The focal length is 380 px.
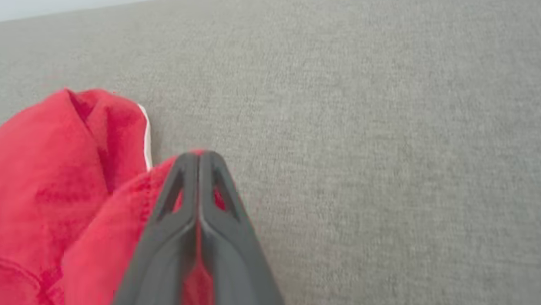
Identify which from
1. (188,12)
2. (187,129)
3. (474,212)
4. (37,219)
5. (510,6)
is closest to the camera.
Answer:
(37,219)

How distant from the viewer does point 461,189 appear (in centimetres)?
17.9

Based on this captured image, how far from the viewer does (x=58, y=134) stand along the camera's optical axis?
0.178 metres

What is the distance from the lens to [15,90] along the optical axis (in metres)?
0.289

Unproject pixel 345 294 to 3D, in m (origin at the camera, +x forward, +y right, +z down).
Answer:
(0.157, 0.029, 0.057)

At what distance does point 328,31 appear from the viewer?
0.917ft

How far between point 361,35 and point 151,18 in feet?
0.644

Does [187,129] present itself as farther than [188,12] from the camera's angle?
No

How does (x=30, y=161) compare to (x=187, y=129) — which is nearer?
(x=30, y=161)

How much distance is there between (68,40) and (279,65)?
0.726ft

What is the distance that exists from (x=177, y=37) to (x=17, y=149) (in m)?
0.176

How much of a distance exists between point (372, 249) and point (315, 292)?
31mm

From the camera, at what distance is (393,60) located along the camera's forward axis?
244 mm

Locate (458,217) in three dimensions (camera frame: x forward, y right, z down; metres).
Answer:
(0.171, 0.078, 0.027)

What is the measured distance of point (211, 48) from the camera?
28.7cm

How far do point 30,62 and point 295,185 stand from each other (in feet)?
0.929

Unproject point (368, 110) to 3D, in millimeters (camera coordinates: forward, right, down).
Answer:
(219, 53, -23)

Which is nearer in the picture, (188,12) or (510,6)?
(510,6)

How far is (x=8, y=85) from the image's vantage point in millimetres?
297

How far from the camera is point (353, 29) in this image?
27.6cm

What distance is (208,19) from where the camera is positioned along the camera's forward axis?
324 mm

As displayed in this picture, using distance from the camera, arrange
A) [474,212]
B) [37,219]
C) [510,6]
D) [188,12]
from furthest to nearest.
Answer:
1. [188,12]
2. [510,6]
3. [474,212]
4. [37,219]

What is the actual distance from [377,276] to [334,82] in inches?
4.75
